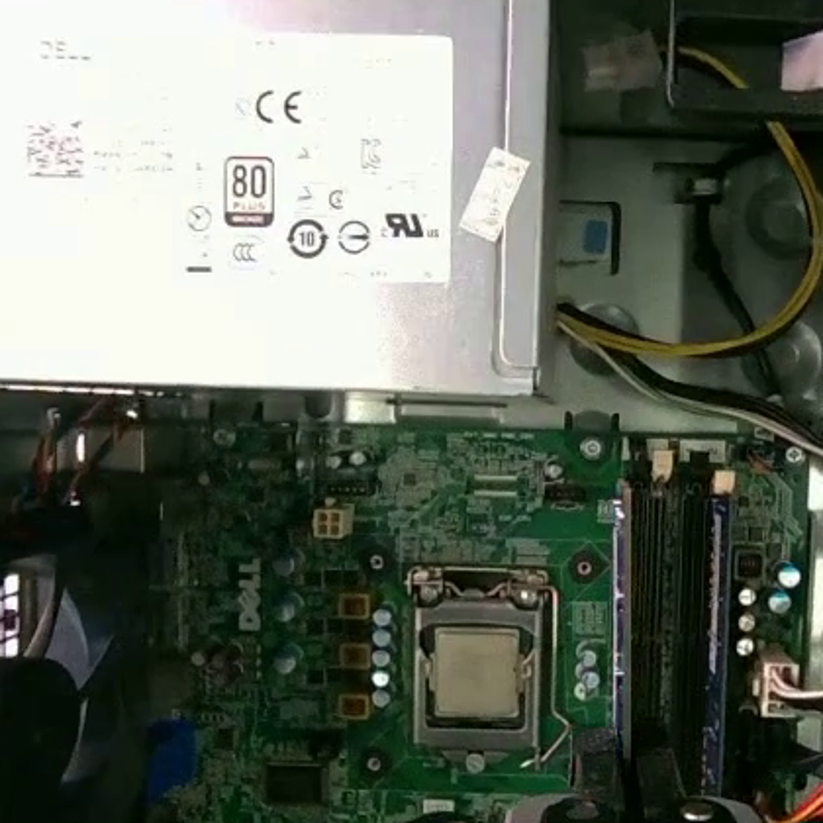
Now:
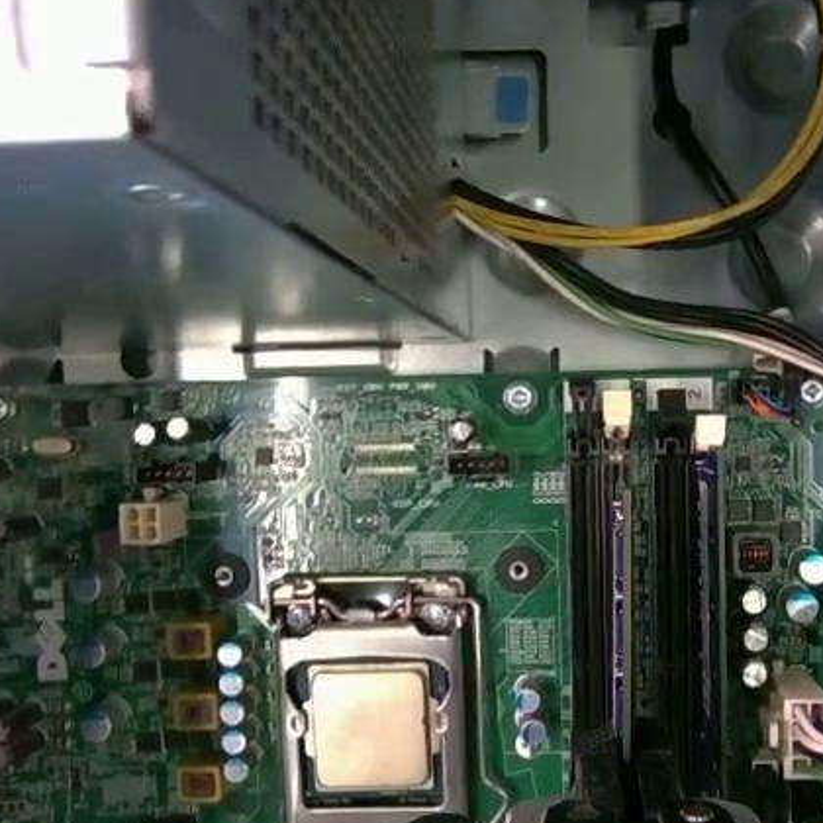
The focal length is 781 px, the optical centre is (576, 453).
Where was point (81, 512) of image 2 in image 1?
[277, 512]
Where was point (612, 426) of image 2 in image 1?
[658, 474]
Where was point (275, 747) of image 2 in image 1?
[404, 684]
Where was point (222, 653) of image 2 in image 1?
[376, 616]
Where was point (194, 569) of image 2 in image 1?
[355, 556]
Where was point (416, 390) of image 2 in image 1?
[520, 439]
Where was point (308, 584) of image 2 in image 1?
[437, 571]
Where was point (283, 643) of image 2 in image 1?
[417, 611]
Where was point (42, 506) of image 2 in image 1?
[249, 506]
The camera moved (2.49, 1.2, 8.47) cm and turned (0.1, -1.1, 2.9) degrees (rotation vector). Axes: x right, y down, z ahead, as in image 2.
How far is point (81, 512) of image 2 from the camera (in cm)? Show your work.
Match in image 1: (277, 512)
Lens distortion: small
Without the rotation = (277, 512) rotated by (-0.1, 1.1, -2.9) degrees = (297, 528)
Parallax in x = 297 - 81 = 216 px
Pixels from centre = 297 - 576 = -279 px
Depth = (focal length * move right - pixels from centre * move ahead) / parallax = (781 * 2.49 - (-279) * 8.47) / 216 = (1944.69 - (-2363.13)) / 216 = 4307.82 / 216 = 19.9 cm
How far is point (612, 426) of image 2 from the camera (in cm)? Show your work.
Match in image 1: (658, 474)
Lens distortion: small
Without the rotation = (658, 474) rotated by (-0.1, 1.1, -2.9) degrees = (674, 471)
Parallax in x = 674 - 612 = 62 px
Pixels from centre = 674 - 576 = 98 px
Depth = (focal length * move right - pixels from centre * move ahead) / parallax = (781 * 2.49 - 98 * 8.47) / 62 = (1944.69 - 830.06) / 62 = 1114.63 / 62 = 18.0 cm
